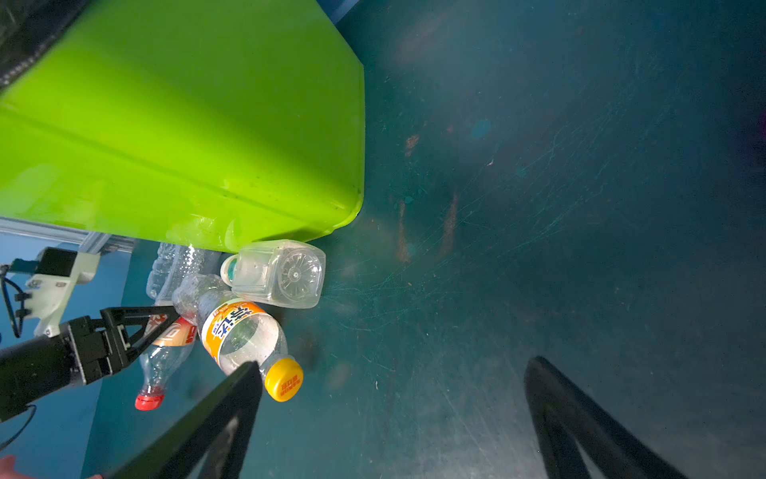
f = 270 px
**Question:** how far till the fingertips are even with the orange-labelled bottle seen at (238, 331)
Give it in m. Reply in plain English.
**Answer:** Roughly 0.132 m ahead of the tips.

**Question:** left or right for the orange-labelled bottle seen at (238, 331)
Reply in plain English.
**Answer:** Left, I think.

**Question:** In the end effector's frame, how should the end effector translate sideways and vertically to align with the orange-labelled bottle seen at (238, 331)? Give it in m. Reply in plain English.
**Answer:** You'd move 0.143 m to the left and 0.125 m down.

